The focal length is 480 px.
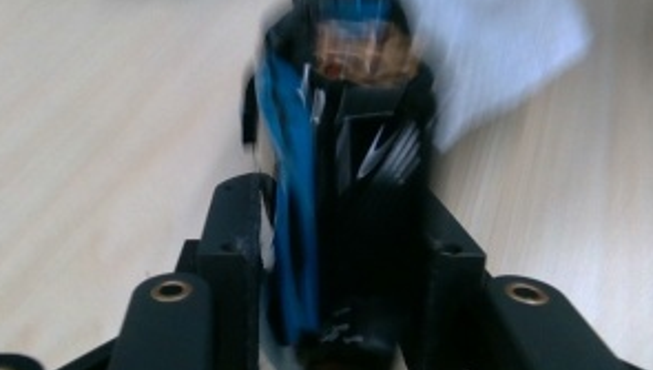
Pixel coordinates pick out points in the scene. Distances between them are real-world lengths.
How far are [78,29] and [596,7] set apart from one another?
10.00 inches

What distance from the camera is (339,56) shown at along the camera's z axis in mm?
88

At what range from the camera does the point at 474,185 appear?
164 millimetres

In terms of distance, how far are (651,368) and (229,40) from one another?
0.20 m

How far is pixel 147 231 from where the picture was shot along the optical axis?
16.1 cm

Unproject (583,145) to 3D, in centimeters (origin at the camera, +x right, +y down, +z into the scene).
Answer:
(8.6, -1.4, 17.2)

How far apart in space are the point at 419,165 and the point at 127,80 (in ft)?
0.58

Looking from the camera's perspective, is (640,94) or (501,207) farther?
(640,94)

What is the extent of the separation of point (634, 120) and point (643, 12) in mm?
68

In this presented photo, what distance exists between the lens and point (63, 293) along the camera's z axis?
5.80 inches

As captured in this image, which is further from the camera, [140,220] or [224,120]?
[224,120]

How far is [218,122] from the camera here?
0.631 ft

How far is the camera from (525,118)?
18.1cm

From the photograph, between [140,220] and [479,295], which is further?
[140,220]

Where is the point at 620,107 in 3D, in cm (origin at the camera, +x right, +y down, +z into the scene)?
(10.4, -2.8, 18.1)

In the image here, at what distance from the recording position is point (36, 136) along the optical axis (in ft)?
0.65

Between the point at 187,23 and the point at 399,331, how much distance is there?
21.1 cm

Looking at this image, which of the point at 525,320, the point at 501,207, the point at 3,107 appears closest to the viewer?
the point at 525,320

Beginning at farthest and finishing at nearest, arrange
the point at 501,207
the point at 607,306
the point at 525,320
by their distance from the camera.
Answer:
1. the point at 501,207
2. the point at 607,306
3. the point at 525,320

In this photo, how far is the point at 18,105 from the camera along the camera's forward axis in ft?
0.69

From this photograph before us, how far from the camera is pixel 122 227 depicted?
0.16m

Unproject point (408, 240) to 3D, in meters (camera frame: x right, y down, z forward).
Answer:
(0.014, 0.009, 0.084)

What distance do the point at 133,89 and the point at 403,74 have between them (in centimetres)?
16.2
